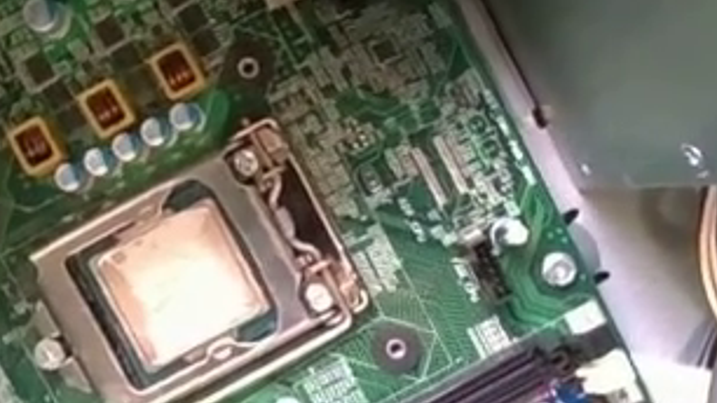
- Say the processor socket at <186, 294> is blown rightward. Does it drift toward the edge or the middle of the image?
1. the middle
2. the edge
- 1
- Is the motherboard at <85, 247> more or less of a hazard to an arm working on the left side of the view than to one on the right?
1. less
2. more
- 2
